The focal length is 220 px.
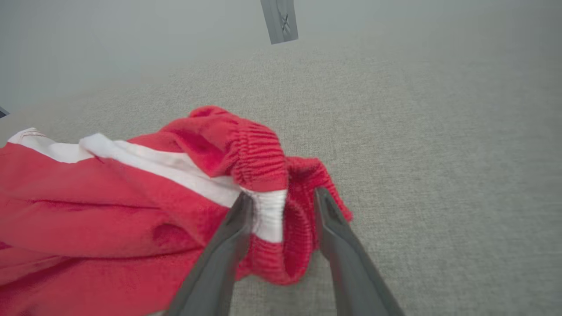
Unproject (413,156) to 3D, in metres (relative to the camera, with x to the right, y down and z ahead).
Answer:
(0.081, -0.011, 0.131)

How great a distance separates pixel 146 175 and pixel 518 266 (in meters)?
0.179

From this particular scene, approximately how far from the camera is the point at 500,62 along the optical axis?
6.65 inches

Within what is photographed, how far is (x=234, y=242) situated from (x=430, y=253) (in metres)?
0.091

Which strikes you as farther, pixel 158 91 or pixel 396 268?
pixel 158 91

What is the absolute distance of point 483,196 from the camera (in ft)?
0.361

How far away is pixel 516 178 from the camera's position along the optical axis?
11.2 cm

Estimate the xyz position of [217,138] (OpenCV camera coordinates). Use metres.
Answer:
(-0.027, -0.015, 0.091)

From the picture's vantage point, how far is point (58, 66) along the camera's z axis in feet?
1.924

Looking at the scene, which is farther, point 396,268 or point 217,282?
point 396,268

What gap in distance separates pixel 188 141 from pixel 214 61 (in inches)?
8.77

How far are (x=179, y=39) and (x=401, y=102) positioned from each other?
0.587 meters

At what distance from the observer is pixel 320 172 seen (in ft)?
0.384

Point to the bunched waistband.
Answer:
(263, 175)

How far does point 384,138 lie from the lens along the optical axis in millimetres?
143

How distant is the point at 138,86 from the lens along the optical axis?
27.9 centimetres

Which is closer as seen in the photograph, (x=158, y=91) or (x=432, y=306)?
(x=432, y=306)

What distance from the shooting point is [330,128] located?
15.7cm
